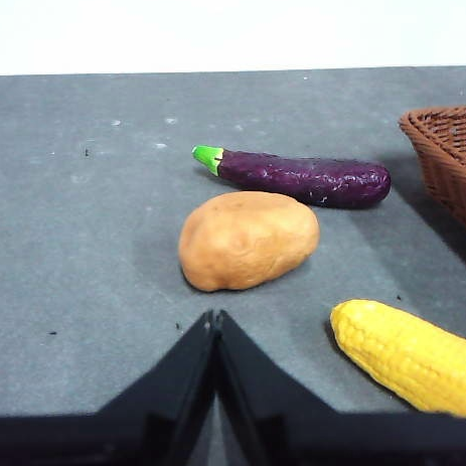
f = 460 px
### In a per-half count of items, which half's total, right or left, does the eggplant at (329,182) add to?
right

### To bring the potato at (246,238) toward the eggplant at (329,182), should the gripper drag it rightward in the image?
yes

